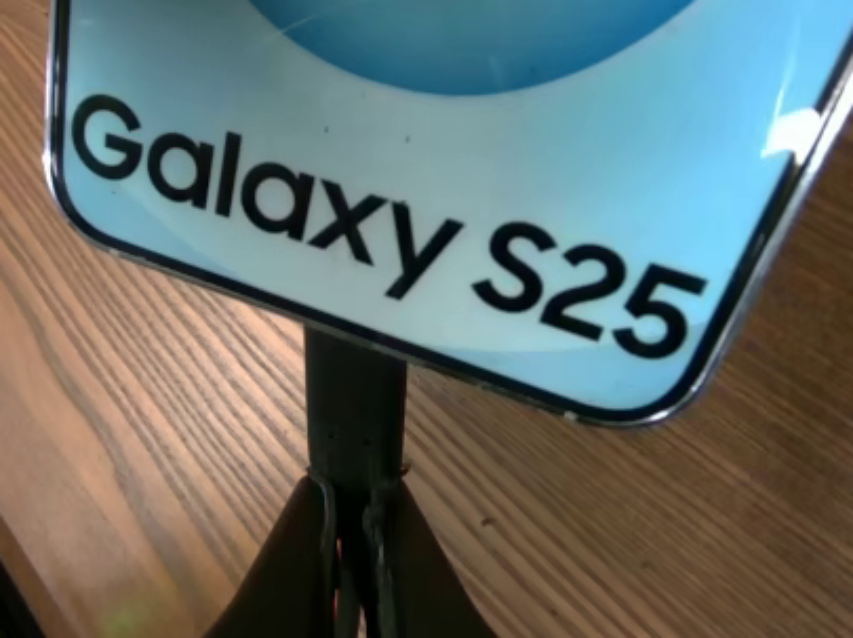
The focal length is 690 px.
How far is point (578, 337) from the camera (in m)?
0.06
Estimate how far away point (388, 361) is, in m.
0.08
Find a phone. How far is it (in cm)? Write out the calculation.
Pixel: (449, 108)
Opposite edges: (47, 151), (826, 151)
Size in pixels = 826 - 47 = 779 px
Physical size ≈ 7.3 cm
Distance from the camera = focal length · physical size / size in pixels = 690 · 7.3 / 779 = 6.5 cm
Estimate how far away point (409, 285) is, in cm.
6.5
